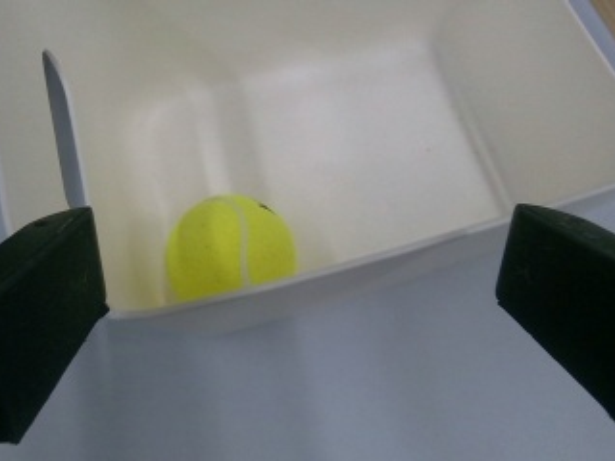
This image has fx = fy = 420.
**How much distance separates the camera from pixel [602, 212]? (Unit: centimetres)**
28.3 centimetres, roughly.

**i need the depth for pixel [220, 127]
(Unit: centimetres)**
About 27.9 centimetres.

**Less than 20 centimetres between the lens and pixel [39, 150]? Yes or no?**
yes

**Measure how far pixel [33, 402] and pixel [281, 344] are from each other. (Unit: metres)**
They're about 0.182 metres apart.

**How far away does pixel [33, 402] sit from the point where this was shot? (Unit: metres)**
The depth is 0.063 metres.

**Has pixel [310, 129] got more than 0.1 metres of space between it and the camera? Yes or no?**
yes

